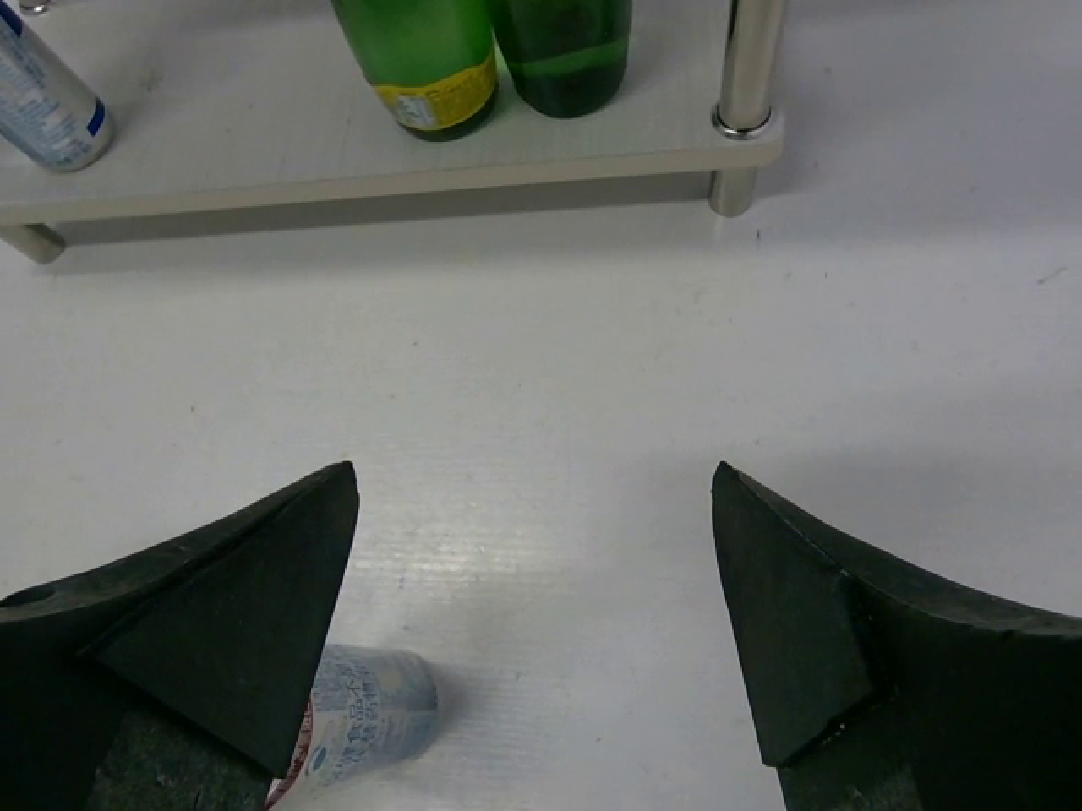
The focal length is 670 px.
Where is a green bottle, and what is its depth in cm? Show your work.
Location: (482, 51)
Edges: (360, 66), (496, 66)
Size in the image = 496 - 360 = 136 px
Physical size ≈ 6.4 cm
Depth = focal length · physical size / size in the image = 670 · 6.4 / 136 = 31.5 cm
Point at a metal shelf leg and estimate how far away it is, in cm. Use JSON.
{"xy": [744, 68], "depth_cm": 29.4}
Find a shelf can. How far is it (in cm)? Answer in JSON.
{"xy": [51, 93], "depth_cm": 35.4}
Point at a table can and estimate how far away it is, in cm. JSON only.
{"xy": [364, 718], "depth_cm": 22.7}
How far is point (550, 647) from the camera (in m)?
0.310
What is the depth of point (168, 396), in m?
0.393
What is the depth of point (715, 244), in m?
0.378
